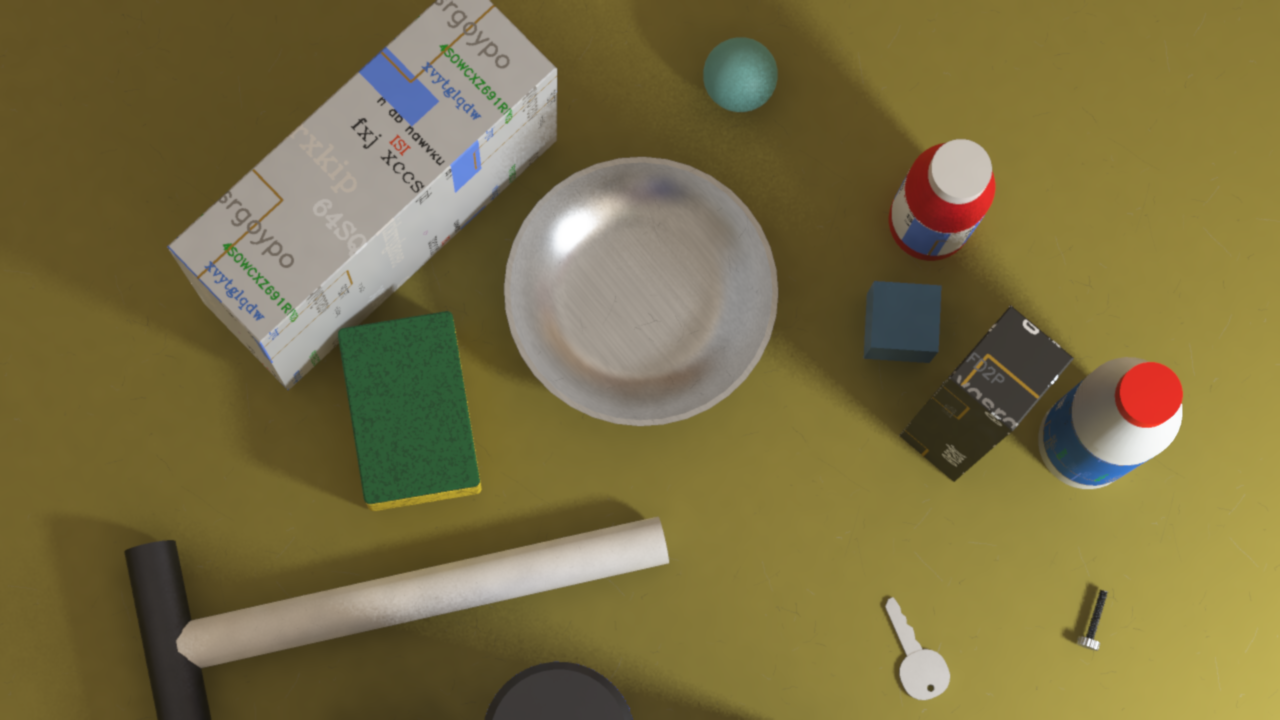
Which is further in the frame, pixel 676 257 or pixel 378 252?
pixel 676 257

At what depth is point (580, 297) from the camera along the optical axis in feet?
4.908

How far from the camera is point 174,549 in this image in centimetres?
145.4

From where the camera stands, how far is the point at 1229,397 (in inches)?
59.13

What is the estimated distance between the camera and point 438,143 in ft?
4.469

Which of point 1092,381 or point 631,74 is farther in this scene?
point 631,74

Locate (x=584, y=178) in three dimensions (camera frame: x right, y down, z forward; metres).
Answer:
(-0.029, -0.096, 1.482)

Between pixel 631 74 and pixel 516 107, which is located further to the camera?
pixel 631 74

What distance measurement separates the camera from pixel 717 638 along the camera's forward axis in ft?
4.830

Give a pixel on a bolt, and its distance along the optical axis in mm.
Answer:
[1093, 624], 1472 mm

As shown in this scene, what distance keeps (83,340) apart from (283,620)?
0.188 metres

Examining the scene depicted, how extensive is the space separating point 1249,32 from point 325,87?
1.652 feet

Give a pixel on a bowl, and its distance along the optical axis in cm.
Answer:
[641, 291], 149.8 cm

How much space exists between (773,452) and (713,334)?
7.0 cm

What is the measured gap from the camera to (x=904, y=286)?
1.470m

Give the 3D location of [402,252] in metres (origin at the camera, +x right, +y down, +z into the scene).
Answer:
(-0.121, -0.055, 1.433)

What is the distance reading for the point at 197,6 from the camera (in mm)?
1520

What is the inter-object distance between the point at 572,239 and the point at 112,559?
0.965 ft

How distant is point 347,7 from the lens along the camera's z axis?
4.996 feet
